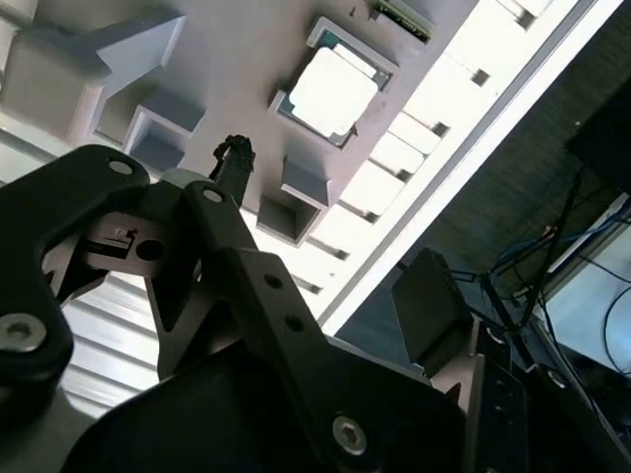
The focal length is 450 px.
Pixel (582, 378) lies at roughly 62 inches from the camera.
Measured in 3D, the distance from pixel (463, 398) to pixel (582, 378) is 71 inches.
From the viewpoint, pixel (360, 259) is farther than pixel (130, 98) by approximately 3 inches.
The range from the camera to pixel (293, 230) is 12 inches.
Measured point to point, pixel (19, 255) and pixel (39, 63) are 4 inches apart.
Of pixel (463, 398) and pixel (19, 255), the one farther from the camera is pixel (463, 398).
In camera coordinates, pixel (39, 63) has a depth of 6 inches.
